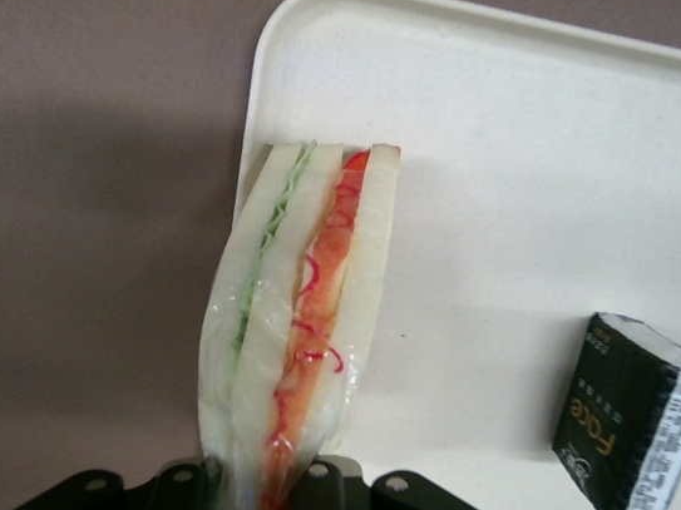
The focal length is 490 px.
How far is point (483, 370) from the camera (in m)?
0.233
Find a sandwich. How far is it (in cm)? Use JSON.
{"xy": [309, 318], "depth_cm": 12.9}
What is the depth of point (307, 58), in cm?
19.4
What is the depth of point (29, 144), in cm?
20.2
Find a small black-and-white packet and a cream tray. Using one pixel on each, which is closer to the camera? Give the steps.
Small black-and-white packet: at (636, 420), depth ~ 18.8 cm
Cream tray: at (536, 183), depth ~ 21.0 cm
Comparison: 18.8 < 21.0
Closer to the camera: small black-and-white packet
